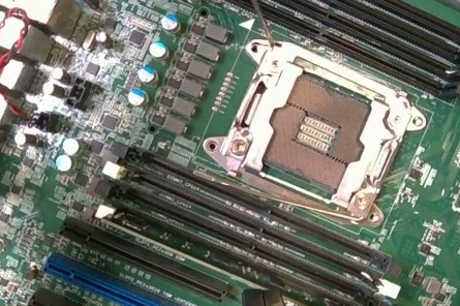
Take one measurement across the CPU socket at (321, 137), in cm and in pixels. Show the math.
Real size ~ 8.5 cm
Edges: (242, 102), (390, 168)
Apparent size = sqrt((390 - 242)**2 + (168 - 102)**2) = 162 px
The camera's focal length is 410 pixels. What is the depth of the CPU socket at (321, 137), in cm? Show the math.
Distance from the camera = focal length * real size / apparent size = 410 * 8.5 / 162 = 21.5 cm
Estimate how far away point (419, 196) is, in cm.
21.7
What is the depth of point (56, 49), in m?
0.212
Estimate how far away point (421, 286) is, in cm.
21.8
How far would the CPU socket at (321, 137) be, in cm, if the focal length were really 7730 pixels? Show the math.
Distance from the camera = focal length * real size / apparent size = 7730 * 8.5 / 162 = 405.6 cm
